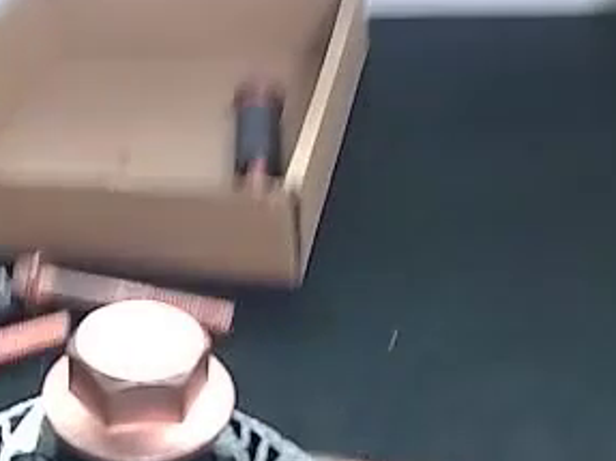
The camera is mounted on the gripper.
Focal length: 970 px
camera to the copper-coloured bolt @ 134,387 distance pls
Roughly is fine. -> From the lens, the copper-coloured bolt @ 134,387 is about 0.11 m away.
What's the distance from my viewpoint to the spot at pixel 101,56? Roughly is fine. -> The photo places the spot at pixel 101,56 at a depth of 0.44 m.
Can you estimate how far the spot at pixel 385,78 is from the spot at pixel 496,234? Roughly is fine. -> The segment joining the spot at pixel 496,234 and the spot at pixel 385,78 has a length of 0.11 m.
